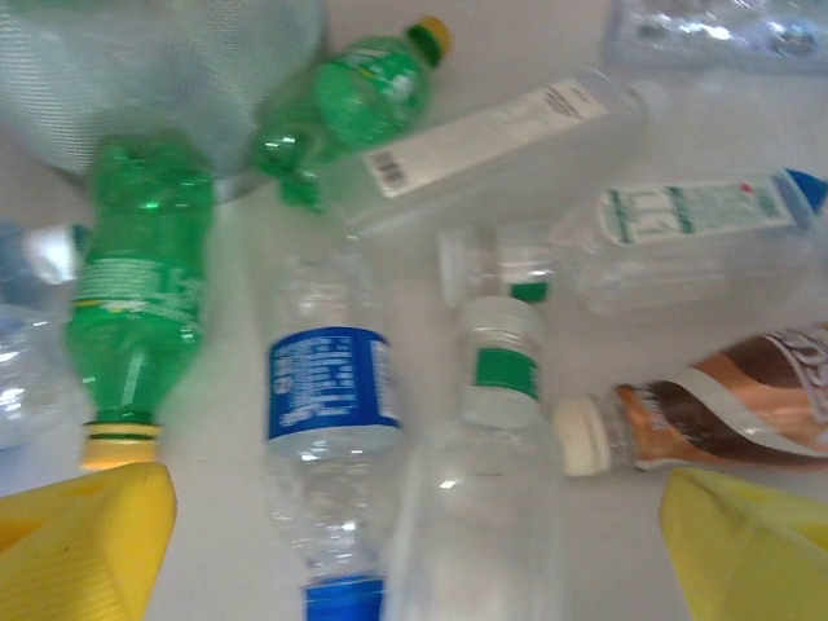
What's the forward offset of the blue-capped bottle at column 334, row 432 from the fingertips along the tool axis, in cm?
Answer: 8.1
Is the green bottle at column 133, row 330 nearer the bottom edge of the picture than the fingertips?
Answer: no
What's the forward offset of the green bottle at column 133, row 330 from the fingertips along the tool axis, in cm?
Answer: 12.9
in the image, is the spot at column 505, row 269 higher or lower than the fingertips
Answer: higher
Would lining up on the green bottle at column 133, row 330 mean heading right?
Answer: no
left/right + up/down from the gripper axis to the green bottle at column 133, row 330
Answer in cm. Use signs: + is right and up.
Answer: -12.7, -3.8
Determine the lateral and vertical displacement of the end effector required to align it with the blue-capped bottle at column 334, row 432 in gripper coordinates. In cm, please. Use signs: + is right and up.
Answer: -3.1, -5.5
